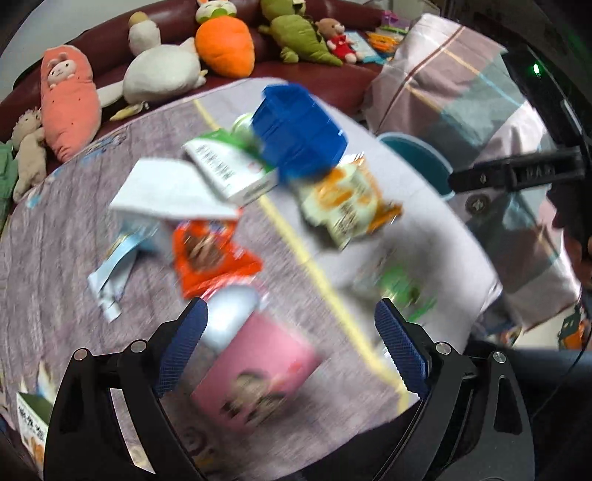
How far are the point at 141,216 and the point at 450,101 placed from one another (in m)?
0.709

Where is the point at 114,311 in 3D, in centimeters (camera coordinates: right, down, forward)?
(-18.7, 7.6, 18.2)

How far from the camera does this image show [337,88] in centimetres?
66.9

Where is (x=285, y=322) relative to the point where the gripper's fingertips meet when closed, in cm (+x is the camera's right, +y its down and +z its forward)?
(-0.4, 4.2, 7.4)

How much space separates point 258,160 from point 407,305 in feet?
0.787

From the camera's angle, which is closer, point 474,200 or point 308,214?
point 308,214

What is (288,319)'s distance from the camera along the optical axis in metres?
0.207

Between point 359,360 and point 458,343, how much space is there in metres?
0.132

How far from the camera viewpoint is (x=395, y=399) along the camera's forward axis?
162 mm

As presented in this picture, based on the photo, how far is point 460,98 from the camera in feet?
1.275

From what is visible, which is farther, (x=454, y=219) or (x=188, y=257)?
(x=454, y=219)

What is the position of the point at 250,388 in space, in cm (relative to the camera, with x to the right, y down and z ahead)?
(-2.5, 9.6, 12.3)

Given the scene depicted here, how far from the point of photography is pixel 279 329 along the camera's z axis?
0.456 ft

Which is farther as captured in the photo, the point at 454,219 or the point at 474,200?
the point at 474,200

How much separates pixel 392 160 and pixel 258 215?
251 mm

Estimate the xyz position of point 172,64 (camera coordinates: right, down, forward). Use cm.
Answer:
(-34.0, -51.3, 44.6)

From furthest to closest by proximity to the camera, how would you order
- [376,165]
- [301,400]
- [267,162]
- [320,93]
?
[320,93] → [376,165] → [267,162] → [301,400]

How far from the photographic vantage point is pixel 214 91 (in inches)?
17.90

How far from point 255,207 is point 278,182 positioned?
0.047m

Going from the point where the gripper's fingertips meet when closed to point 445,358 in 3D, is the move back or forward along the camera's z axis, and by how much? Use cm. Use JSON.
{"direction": "back", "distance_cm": 7.1}

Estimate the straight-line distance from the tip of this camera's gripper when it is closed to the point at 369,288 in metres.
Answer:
0.100

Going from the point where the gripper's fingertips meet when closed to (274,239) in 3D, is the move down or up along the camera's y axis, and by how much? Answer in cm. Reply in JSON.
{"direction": "up", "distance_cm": 3.6}

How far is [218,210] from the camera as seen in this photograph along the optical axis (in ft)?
0.754

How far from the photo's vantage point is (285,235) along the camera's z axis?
256 mm

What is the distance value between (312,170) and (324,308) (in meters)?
0.155

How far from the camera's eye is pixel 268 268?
23.3 cm

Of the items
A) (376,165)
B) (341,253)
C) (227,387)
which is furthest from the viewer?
(376,165)
